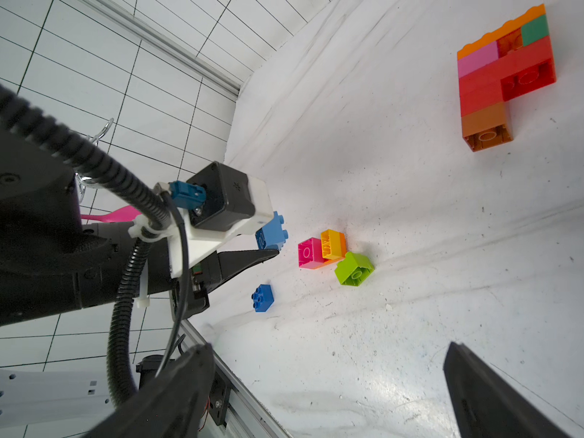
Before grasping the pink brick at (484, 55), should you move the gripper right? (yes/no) Yes
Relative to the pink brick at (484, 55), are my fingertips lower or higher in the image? In the image, the fingertips appear lower than the pink brick at (484, 55).
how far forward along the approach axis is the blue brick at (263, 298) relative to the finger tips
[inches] Approx. 9.7 in.
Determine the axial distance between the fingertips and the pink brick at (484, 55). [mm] That'd be 190 mm.
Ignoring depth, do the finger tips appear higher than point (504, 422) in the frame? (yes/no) Yes.
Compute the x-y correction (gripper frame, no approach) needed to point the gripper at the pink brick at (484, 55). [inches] In gripper coordinates, pointing the fingers straight at the pink brick at (484, 55) calls for a shift of 5.3 in to the right and 4.4 in up.
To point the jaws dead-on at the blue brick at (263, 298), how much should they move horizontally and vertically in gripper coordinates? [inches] The sideways and vertical offset from the gripper's axis to the blue brick at (263, 298) is 4.3 in to the left and 8.0 in down.
